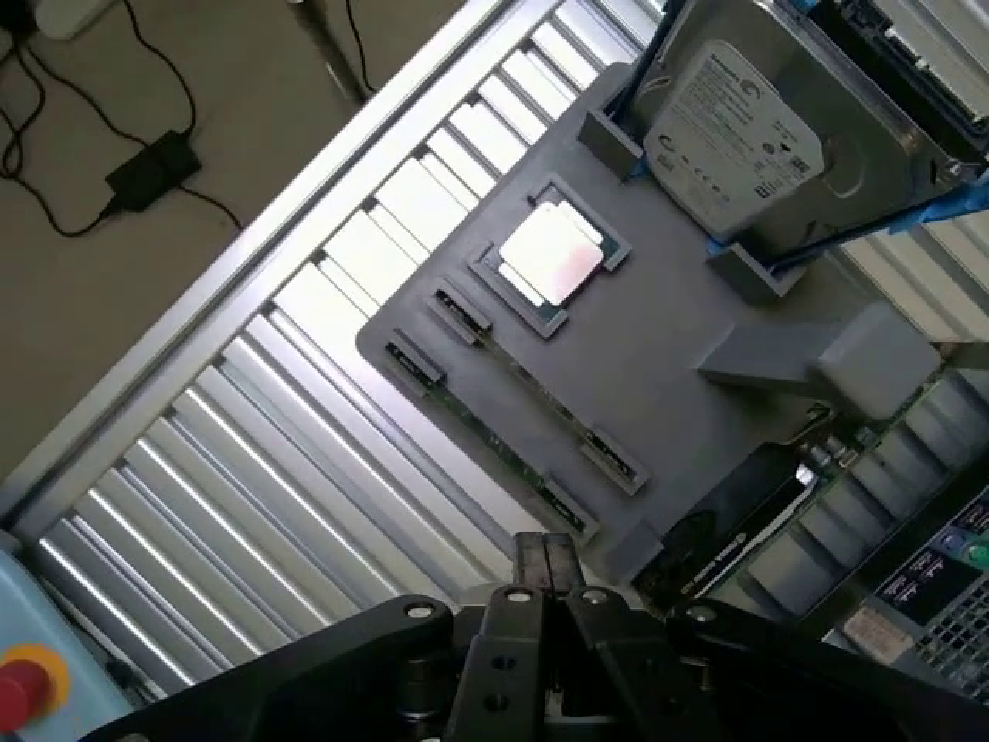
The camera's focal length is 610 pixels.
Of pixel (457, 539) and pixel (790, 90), pixel (790, 90) is higher.
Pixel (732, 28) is 14cm above the tabletop.
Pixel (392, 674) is 24cm above the tabletop.
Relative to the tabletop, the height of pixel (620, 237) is 2cm.
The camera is 33cm above the tabletop.
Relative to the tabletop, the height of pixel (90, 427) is 0cm.
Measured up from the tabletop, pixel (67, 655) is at 4cm.
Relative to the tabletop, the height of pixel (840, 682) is 25cm.
